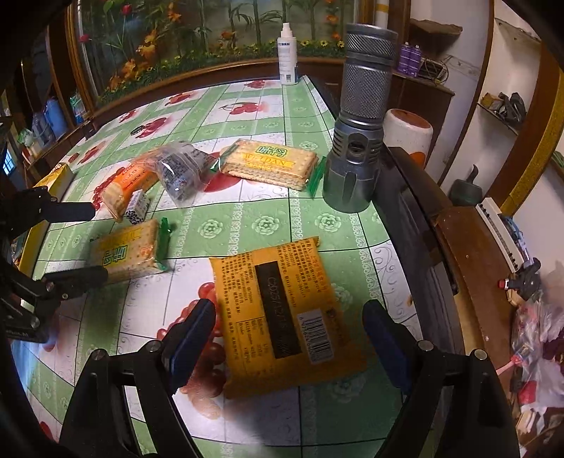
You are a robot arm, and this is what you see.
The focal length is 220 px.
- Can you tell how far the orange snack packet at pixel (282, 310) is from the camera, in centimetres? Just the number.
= 11.8
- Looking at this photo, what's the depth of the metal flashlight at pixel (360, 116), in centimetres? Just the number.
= 11.9
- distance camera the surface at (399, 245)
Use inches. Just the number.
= 5.9
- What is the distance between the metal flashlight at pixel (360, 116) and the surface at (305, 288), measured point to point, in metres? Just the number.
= 0.115
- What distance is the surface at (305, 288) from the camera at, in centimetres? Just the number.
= 12.5
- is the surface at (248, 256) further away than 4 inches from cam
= Yep.
